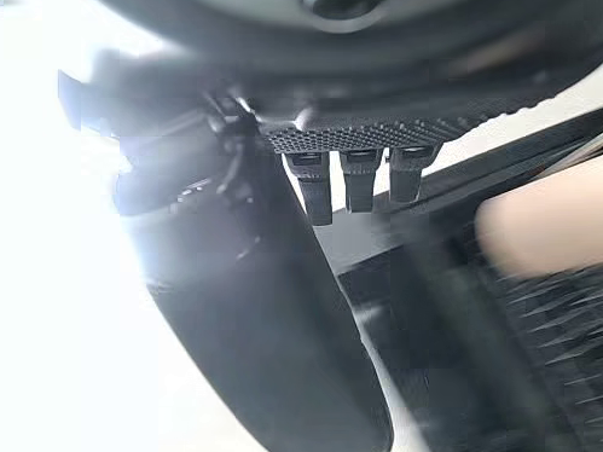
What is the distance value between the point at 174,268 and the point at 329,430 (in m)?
0.049

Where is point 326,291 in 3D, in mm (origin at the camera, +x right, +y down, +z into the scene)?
(5, 13, 69)

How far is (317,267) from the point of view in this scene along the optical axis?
68mm

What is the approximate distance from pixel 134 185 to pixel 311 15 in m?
0.034

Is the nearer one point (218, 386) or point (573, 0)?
point (573, 0)

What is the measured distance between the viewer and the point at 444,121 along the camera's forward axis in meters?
0.065

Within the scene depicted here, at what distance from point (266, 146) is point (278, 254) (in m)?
0.018

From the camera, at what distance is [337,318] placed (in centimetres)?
7.0

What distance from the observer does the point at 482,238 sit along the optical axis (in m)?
0.313

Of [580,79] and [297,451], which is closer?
[580,79]

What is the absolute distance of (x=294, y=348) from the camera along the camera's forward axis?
6.5 centimetres

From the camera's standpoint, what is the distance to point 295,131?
7.2 cm

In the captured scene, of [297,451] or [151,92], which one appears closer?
[151,92]

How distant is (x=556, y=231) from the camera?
25.9 cm

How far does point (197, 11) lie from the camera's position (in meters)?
0.044

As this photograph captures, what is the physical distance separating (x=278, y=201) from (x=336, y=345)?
30mm

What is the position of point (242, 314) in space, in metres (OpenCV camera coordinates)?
(-0.010, 0.015, 0.061)

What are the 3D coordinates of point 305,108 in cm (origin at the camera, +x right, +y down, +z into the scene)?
(0.1, -1.7, 5.4)

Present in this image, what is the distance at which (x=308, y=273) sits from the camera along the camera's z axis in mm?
65

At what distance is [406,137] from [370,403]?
0.059 m

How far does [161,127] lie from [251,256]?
23 mm
